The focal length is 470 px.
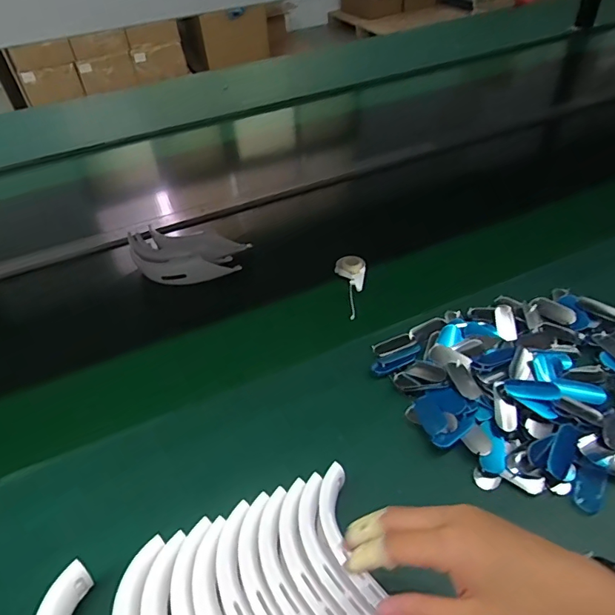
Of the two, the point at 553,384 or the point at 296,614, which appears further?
the point at 553,384

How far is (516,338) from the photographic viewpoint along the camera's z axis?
57.3cm

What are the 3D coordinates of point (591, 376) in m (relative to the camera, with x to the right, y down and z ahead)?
(0.321, 0.078, 0.530)

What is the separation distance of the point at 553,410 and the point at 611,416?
7.4 centimetres

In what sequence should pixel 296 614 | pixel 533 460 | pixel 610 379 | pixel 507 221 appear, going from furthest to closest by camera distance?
1. pixel 507 221
2. pixel 610 379
3. pixel 533 460
4. pixel 296 614

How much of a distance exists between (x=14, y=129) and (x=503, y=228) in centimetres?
219.5

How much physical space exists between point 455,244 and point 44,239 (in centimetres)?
200.0

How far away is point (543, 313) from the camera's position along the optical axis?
0.609 metres

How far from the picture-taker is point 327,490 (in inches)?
17.05

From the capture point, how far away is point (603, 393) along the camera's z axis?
512 mm

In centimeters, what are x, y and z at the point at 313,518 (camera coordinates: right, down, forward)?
(0.5, 18.5, 41.2)

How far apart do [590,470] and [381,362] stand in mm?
238

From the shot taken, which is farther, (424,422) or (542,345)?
(542,345)

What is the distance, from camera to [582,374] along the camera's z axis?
1.743ft

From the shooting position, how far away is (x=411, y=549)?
28.6 cm

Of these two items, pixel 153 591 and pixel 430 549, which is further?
pixel 153 591

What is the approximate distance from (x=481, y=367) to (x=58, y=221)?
2.408 m

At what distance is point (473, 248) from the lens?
130.6 cm

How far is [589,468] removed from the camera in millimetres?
459

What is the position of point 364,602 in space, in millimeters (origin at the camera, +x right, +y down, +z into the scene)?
(44, 228, 361)

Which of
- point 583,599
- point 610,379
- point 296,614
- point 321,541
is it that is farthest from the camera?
point 610,379

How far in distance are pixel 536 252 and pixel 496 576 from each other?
982 mm

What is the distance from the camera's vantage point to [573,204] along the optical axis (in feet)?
2.832
